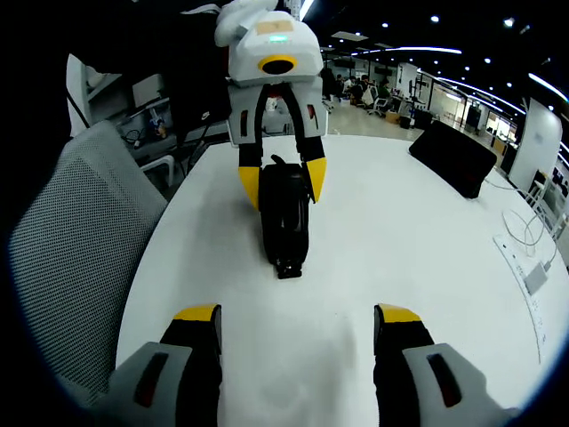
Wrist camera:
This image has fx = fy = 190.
depth reading for the surface at column 277, row 328 - 143 millimeters
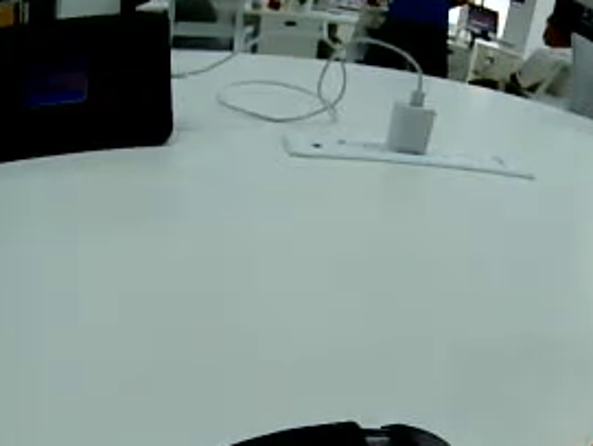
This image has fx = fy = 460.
depth reading for the surface at column 189, row 217 - 307 millimeters
